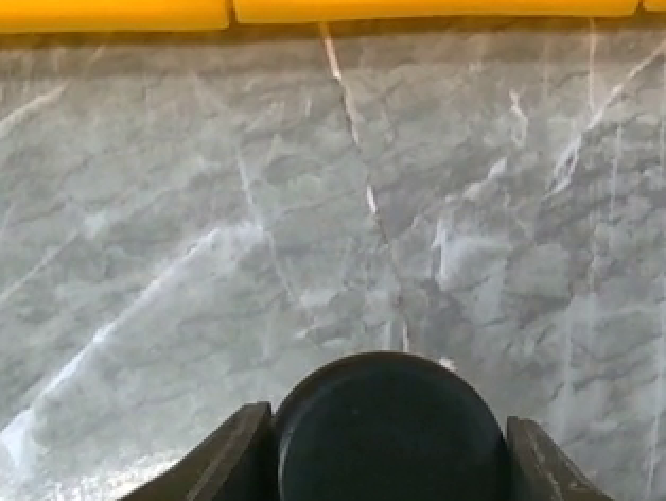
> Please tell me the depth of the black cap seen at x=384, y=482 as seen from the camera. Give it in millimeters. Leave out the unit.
124
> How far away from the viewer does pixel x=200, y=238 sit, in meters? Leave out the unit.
0.255
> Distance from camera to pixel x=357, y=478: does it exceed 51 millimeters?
Yes.
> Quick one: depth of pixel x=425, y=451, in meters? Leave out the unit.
0.125
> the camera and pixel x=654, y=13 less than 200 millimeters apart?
No.
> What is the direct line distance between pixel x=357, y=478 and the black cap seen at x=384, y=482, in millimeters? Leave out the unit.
4
